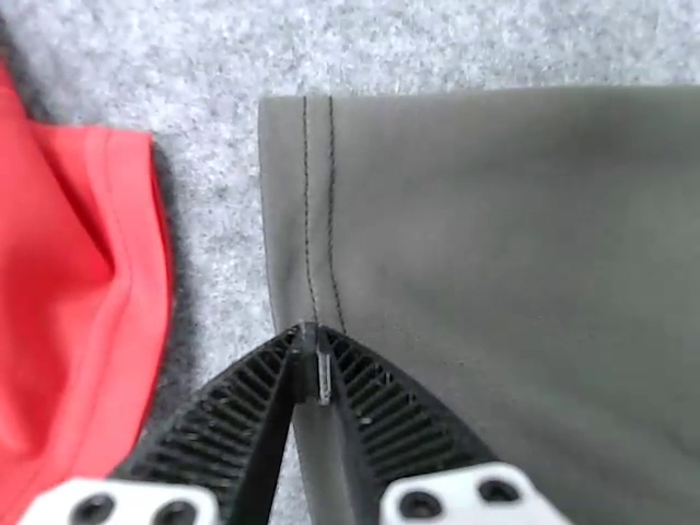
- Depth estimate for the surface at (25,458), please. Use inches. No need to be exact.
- Around 5 in.
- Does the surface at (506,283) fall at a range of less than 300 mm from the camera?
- Yes
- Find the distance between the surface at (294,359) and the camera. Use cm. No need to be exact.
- Roughly 12 cm from the viewpoint.
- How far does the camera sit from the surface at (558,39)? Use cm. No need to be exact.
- Depth: 15 cm.
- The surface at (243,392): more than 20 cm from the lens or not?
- No
